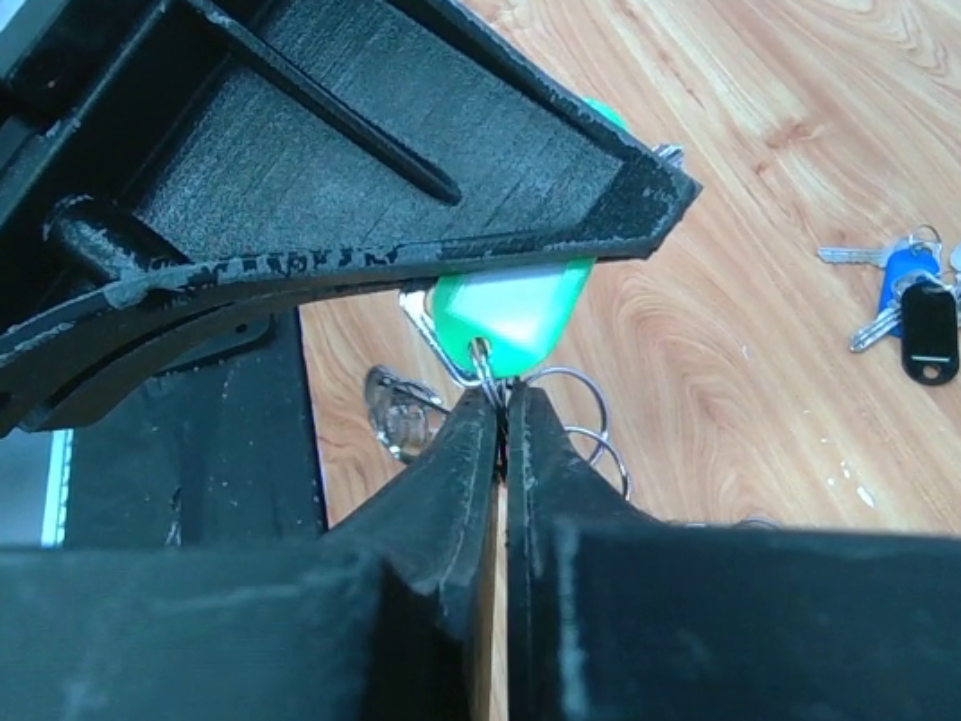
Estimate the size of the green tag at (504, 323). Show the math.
Actual size ≈ 2.1 cm
Edges: (437, 332), (570, 315)
Apparent size = √((570 - 437)² + (332 - 315)²) = 134 px
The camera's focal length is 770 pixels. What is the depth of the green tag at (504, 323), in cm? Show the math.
Distance = focal length × actual size / apparent size = 770 × 2.1 / 134 = 12.1 cm
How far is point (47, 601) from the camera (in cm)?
3.2
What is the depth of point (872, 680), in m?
0.03
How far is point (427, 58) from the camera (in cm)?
11.9
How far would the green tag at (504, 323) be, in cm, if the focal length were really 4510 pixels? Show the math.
Distance = focal length × actual size / apparent size = 4510 × 2.1 / 134 = 70.7 cm
